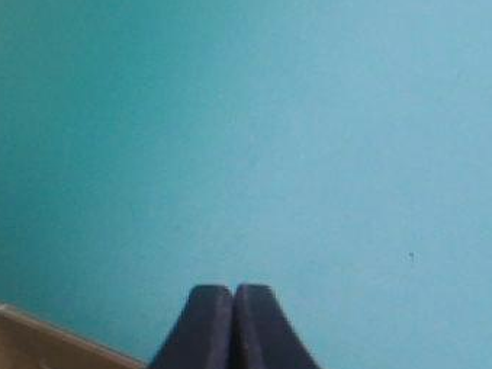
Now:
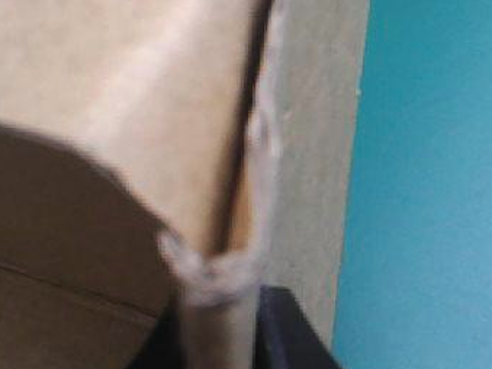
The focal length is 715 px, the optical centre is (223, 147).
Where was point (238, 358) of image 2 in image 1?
moved
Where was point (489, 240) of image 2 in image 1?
[175, 268]
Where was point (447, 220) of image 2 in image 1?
[145, 258]
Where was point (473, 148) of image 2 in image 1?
[159, 196]
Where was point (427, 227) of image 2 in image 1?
[132, 267]
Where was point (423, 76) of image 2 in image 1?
[116, 138]
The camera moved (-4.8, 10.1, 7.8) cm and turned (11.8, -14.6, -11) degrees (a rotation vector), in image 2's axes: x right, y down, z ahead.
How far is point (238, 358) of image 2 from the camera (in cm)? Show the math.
Match in image 1: it moved, so can't triangulate
Depth ≈ 8.9 cm
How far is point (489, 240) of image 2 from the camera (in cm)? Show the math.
Match in image 1: (175, 268)
Lens distortion: small
With the camera's turn undone = (175, 268) rotated by (-11.8, 14.6, 11) degrees = (322, 435)
Disparity in y = 435 - 240 = 195 px
Pixels from centre = 435 - 147 = 288 px
Depth = (focal length · move down - pixels from centre · move ahead) / disparity = (715 · 10.1 - 288 · 7.8) / 195 = (7221.5 - 2246.4) / 195 = 4975.1 / 195 = 25.5 cm
